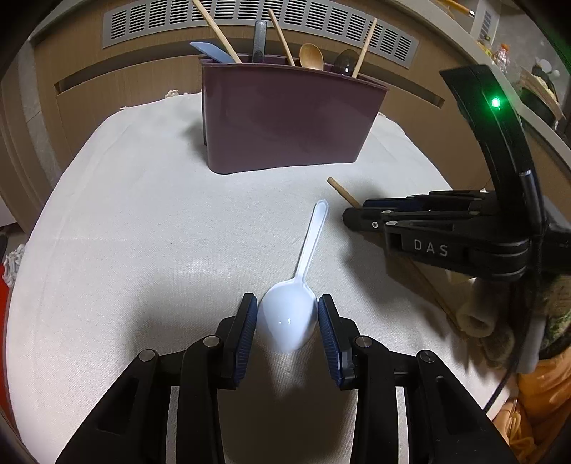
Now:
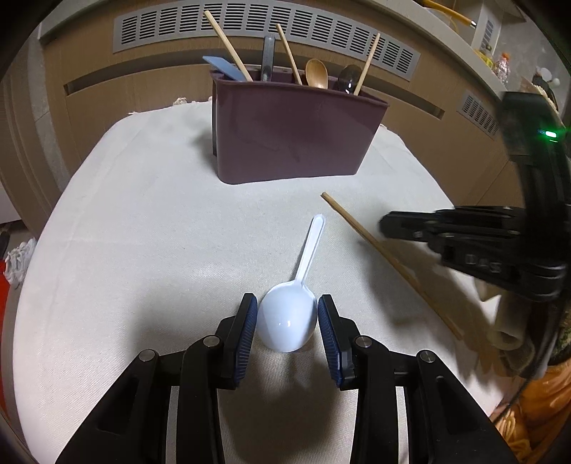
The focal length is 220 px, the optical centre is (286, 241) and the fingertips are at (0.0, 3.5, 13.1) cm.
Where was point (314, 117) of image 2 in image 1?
[309, 101]
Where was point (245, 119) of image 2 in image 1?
[236, 104]
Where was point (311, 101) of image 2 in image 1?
[305, 85]
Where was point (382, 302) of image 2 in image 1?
[385, 298]
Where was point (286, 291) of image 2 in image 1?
[287, 290]
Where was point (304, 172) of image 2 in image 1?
[300, 160]
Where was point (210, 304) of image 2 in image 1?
[206, 303]
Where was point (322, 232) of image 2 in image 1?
[323, 224]
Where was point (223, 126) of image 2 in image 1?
[213, 114]
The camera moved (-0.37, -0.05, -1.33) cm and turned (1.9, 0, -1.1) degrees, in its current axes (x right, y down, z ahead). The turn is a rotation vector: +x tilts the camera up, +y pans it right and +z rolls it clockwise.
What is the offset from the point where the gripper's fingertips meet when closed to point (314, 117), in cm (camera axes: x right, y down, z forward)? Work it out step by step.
Same point in image 1: (309, 101)
Lens distortion: too large to triangulate
Estimated depth ≈ 17.8 cm
Right of the camera ≈ 2.6 cm
Down from the camera ≈ -11.4 cm
Offset = (right, down, depth) - fingertips = (2.6, -11.4, 17.8) - (0.0, 3.5, 13.1) = (2.6, -14.9, 4.7) cm
Would the fingertips close on that exact spot? no
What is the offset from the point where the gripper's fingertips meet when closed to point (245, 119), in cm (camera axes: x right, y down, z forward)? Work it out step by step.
Same point in image 1: (236, 104)
Lens distortion: too large to triangulate
Estimated depth ≈ 15.8 cm
Right of the camera ≈ -3.3 cm
Down from the camera ≈ -10.0 cm
Offset = (right, down, depth) - fingertips = (-3.3, -10.0, 15.8) - (0.0, 3.5, 13.1) = (-3.3, -13.5, 2.7) cm
Would the fingertips close on that exact spot? no
